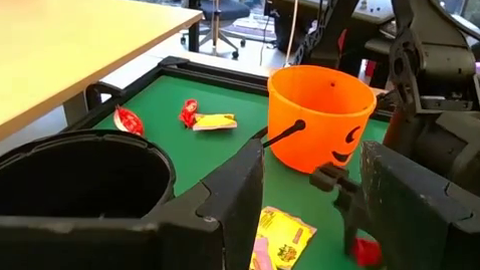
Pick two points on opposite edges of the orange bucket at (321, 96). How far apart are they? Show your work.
Real size: about 15.2 cm
Opposite edges: (268, 119), (368, 119)
Apparent size = 368 - 268 = 100 px
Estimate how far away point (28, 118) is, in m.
0.573
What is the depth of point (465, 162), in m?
0.263
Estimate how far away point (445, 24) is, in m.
0.350
